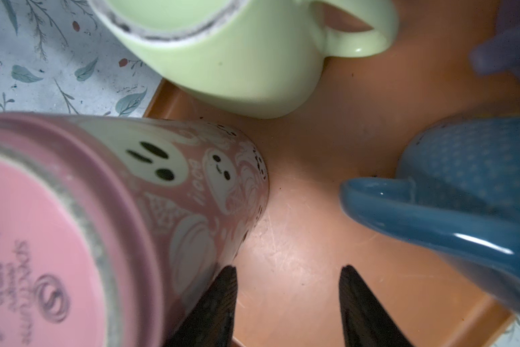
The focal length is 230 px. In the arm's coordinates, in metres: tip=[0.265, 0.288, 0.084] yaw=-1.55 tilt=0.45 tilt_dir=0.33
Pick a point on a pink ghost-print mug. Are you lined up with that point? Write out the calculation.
Pink ghost-print mug: at (120, 207)
Where the gripper would land: (301, 219)
Offset right in the picture ≈ -0.035 m
Offset up in the picture ≈ 0.038 m
Picture right, in the arm's axes = (cos(yaw), sin(yaw)) = (cos(-1.55), sin(-1.55)) = (0.021, -1.000)
Picture up, in the arm's axes = (-sin(yaw), cos(yaw)) = (1.000, 0.021)
Move = offset right · picture right + offset up · picture up = -0.035 · (0.021, -1.000) + 0.038 · (1.000, 0.021) = (0.037, 0.036) m
Target = tip + move = (0.265, 0.288) + (0.037, 0.036) = (0.302, 0.324) m
Length of the move = √(0.037² + 0.036²) = 0.052 m
Lined up (within 0.02 m)? 0.052 ≥ 0.02, so no
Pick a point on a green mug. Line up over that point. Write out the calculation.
Green mug: at (218, 17)
Where the gripper would land: (301, 219)
Offset right in the picture ≈ -0.011 m
Offset up in the picture ≈ 0.082 m
Picture right, in the arm's axes = (cos(yaw), sin(yaw)) = (cos(-1.55), sin(-1.55)) = (0.021, -1.000)
Picture up, in the arm's axes = (-sin(yaw), cos(yaw)) = (1.000, 0.021)
Move = offset right · picture right + offset up · picture up = -0.011 · (0.021, -1.000) + 0.082 · (1.000, 0.021) = (0.082, 0.013) m
Target = tip + move = (0.265, 0.288) + (0.082, 0.013) = (0.347, 0.301) m
Length of the move = √(0.082² + 0.013²) = 0.083 m
Lined up before the move (within 0.02 m)? 0.083 ≥ 0.02, so no
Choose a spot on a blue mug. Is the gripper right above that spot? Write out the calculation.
Blue mug: at (505, 192)
Where the gripper would land: (301, 219)
Offset right in the picture ≈ 0.074 m
Offset up in the picture ≈ 0.037 m
Picture right, in the arm's axes = (cos(yaw), sin(yaw)) = (cos(-1.55), sin(-1.55)) = (0.021, -1.000)
Picture up, in the arm's axes = (-sin(yaw), cos(yaw)) = (1.000, 0.021)
Move = offset right · picture right + offset up · picture up = 0.074 · (0.021, -1.000) + 0.037 · (1.000, 0.021) = (0.039, -0.073) m
Target = tip + move = (0.265, 0.288) + (0.039, -0.073) = (0.304, 0.215) m
Length of the move = √(0.039² + (-0.073)²) = 0.083 m
Lined up (within 0.02 m)? 0.083 ≥ 0.02, so no
